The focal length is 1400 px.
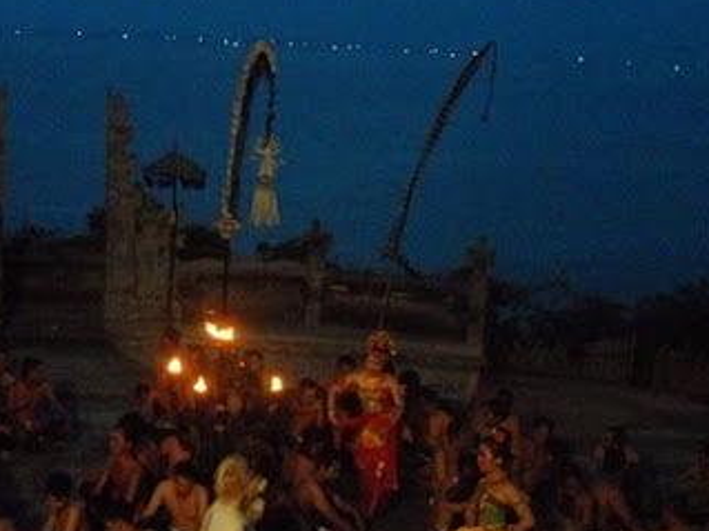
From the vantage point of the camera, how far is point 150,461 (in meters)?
11.2

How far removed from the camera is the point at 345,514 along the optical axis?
11271 mm

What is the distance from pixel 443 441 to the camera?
12299 mm

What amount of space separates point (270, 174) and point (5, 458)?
3.92 m

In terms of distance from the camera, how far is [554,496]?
11.6m

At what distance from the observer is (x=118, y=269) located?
1711cm

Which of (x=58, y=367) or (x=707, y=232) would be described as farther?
(x=707, y=232)

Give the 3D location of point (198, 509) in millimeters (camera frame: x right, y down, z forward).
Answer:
(-1162, 1830, 10348)

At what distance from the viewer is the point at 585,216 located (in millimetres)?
68792

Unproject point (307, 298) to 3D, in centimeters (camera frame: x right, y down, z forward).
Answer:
(-59, 42, 1772)

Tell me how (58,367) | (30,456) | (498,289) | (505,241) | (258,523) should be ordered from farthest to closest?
(505,241)
(498,289)
(58,367)
(30,456)
(258,523)

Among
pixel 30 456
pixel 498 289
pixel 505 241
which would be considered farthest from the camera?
pixel 505 241

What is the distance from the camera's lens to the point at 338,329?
57.2 ft

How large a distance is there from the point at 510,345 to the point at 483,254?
1993mm

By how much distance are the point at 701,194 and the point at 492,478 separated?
6925 centimetres

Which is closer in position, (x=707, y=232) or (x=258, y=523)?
(x=258, y=523)

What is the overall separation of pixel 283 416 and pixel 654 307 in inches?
359

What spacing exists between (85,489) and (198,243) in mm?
12945

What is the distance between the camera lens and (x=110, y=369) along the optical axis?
16103mm

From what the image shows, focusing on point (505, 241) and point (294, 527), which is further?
point (505, 241)

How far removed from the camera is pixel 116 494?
11112mm

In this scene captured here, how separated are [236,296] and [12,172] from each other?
188ft

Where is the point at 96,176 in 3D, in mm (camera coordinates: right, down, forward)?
(-13658, -4725, 73568)
